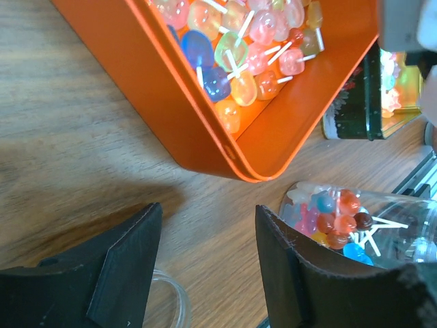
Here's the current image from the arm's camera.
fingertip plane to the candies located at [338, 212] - 3 centimeters
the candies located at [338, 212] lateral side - right
